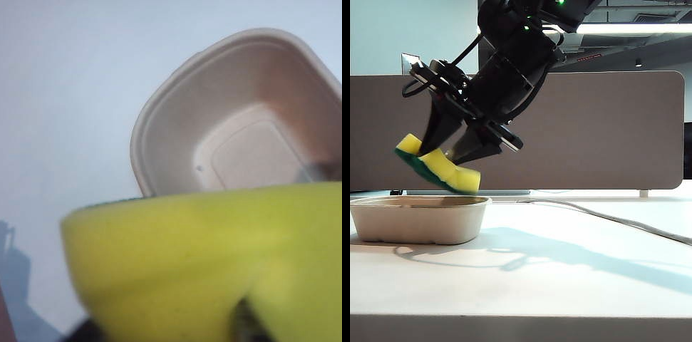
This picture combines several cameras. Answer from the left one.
Work out how far the empty lunch box at (188, 93) is from the camera's viewpoint.
=> 19.6 centimetres.
